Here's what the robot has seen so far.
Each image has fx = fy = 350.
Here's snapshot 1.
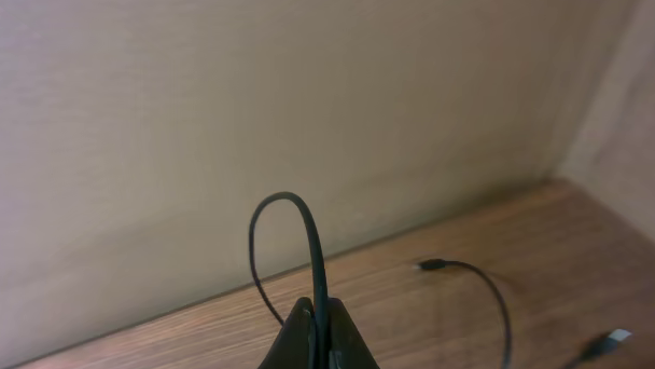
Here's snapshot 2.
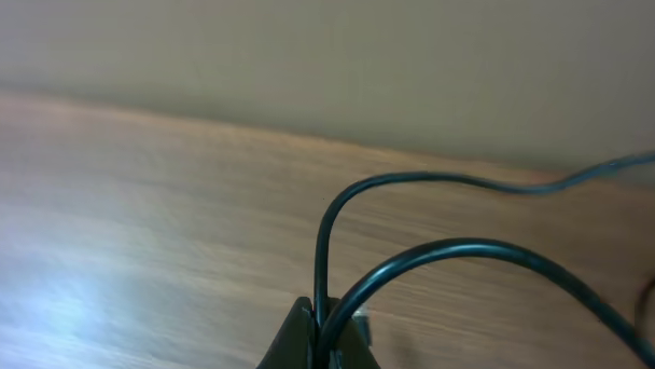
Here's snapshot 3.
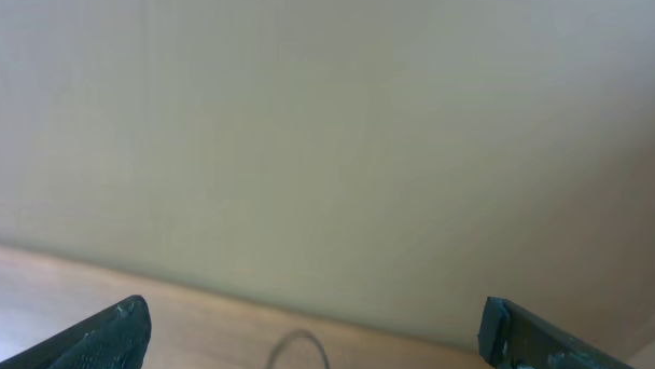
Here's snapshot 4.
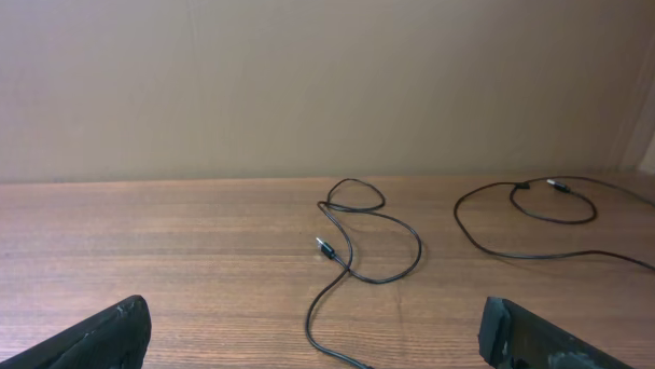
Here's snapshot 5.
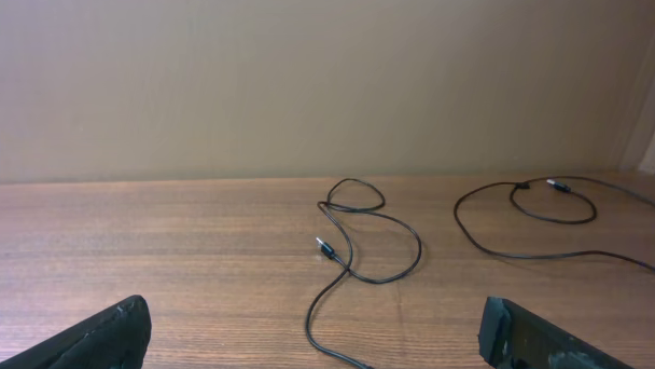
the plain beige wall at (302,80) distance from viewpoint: 0.577 m
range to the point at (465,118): 0.601 m
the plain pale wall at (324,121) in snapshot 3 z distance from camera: 0.394 m
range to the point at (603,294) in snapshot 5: 0.351 m
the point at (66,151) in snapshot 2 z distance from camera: 0.342 m
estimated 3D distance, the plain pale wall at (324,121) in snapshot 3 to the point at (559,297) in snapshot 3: 0.425 m
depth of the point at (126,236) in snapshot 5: 0.474 m
